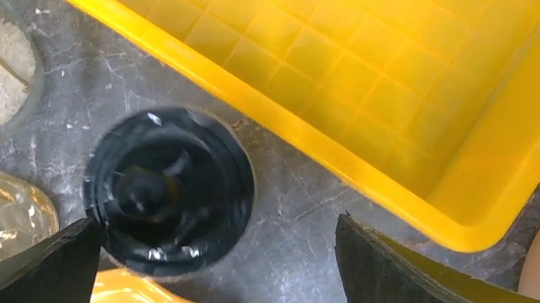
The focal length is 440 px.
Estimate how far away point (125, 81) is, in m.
0.27
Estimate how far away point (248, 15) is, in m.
0.26
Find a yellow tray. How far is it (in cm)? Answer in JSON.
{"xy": [417, 48], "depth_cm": 25.6}
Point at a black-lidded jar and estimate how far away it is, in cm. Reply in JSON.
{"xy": [170, 176], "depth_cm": 15.0}
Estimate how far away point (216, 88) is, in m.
0.20
